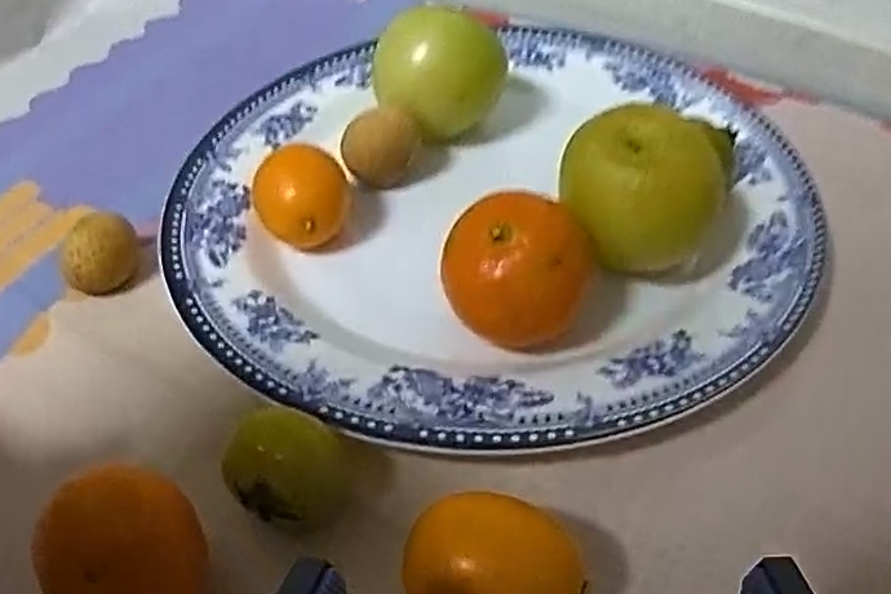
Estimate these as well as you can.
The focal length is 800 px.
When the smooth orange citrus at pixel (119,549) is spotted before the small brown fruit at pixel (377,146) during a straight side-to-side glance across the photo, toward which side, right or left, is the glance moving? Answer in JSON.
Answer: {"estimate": "right"}
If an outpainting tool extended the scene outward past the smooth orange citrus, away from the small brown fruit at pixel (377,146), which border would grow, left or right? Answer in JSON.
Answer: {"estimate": "left"}
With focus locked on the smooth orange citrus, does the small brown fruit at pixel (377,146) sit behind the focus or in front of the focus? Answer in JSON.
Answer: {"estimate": "behind the focus"}
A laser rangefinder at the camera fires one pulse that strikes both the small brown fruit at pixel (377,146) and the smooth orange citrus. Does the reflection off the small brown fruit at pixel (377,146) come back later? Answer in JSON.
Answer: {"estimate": "yes"}
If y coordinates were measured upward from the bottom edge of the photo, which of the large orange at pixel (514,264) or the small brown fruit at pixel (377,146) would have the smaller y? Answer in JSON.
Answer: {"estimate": "the large orange"}
